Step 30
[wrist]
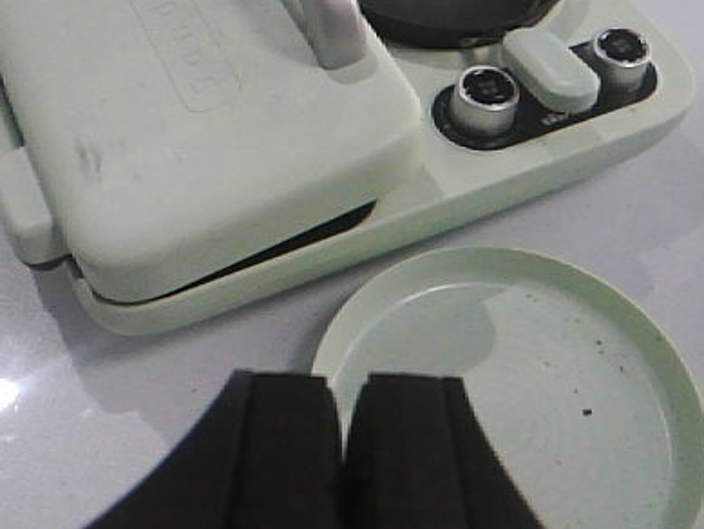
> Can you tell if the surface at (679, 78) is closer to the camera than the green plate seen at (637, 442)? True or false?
false
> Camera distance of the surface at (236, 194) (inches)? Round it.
approximately 15 in
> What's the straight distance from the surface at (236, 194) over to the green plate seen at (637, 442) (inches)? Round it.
approximately 9 in
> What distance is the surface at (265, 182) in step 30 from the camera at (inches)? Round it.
approximately 15 in
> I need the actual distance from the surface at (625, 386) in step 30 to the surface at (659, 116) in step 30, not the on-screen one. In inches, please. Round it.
approximately 6 in
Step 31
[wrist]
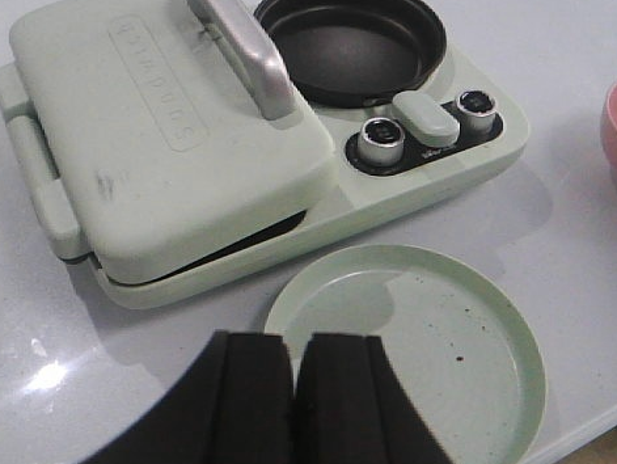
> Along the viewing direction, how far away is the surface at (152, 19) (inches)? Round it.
approximately 19 in
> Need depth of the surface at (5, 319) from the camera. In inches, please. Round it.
approximately 18 in
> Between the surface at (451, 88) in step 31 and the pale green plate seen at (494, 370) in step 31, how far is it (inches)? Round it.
approximately 9 in
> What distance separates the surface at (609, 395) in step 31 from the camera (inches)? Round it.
approximately 17 in
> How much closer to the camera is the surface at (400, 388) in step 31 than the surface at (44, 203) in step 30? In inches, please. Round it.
11 in
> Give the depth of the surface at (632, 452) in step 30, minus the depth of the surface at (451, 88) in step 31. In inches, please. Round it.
-5 in
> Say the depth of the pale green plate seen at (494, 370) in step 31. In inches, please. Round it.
approximately 17 in
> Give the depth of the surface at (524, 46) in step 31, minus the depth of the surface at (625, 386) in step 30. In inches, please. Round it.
9 in
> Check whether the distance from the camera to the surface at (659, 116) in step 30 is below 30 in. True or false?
true
